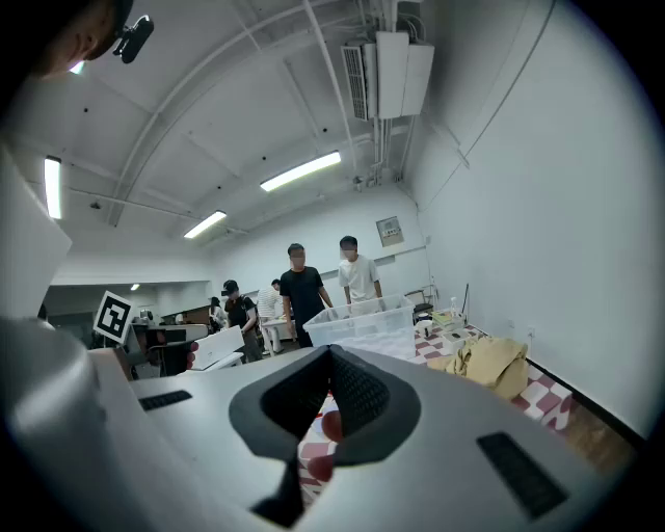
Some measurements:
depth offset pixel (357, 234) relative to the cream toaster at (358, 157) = cream toaster not visible
camera range to the basket = 0.76 m
